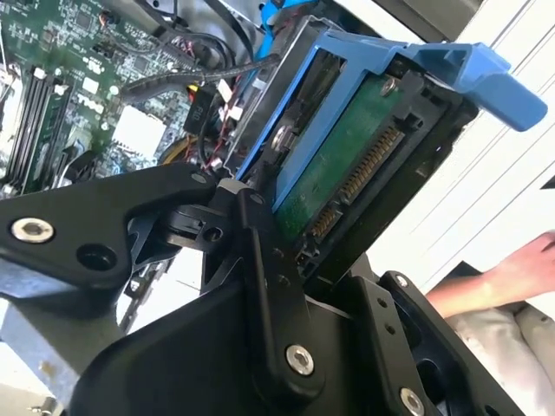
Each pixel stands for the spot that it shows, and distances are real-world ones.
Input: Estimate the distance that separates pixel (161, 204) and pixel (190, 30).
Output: 28.2 centimeters
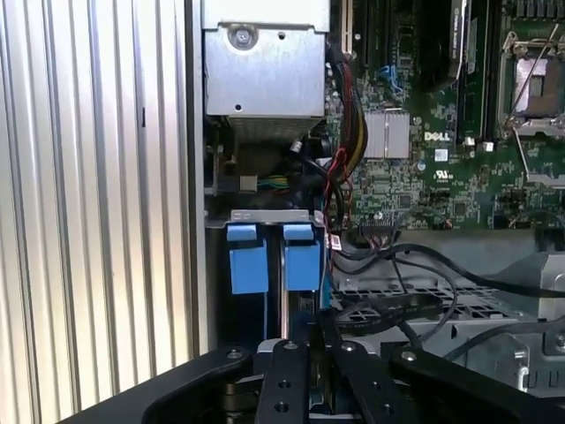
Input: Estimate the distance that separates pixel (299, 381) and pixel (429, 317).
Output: 22.2 centimeters
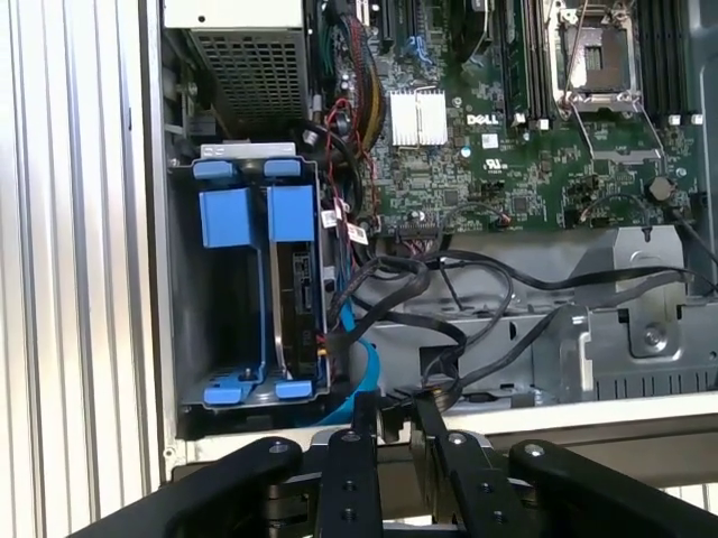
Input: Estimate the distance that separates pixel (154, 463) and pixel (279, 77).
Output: 29.6 centimeters
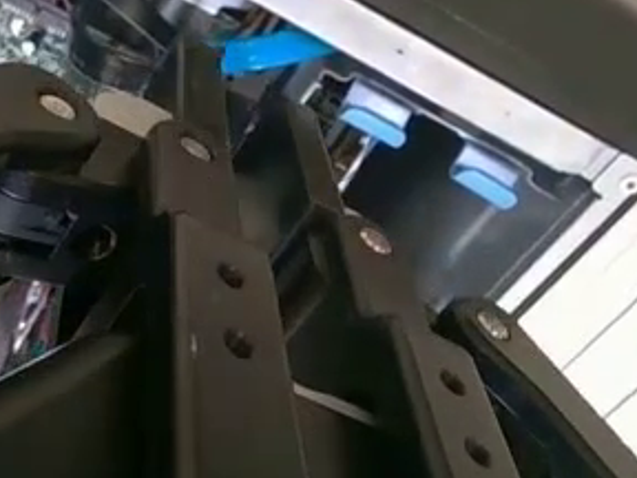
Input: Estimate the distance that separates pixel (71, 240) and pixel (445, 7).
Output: 9.9 centimeters
